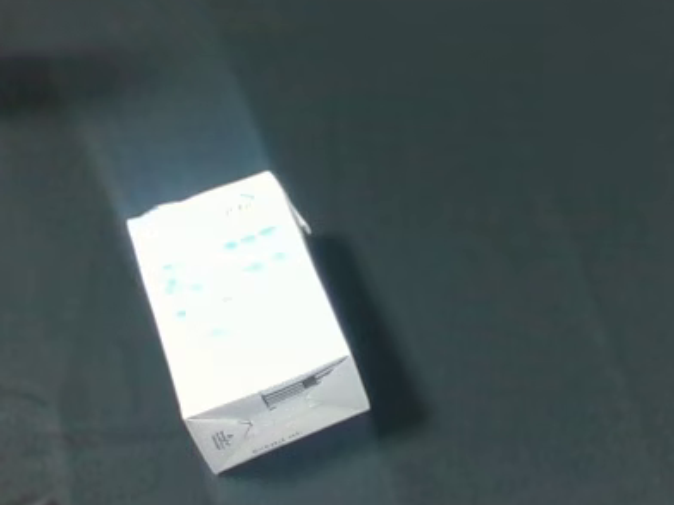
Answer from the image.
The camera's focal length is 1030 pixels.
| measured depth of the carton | 381 mm |
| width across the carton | 62 mm |
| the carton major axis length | 107 mm |
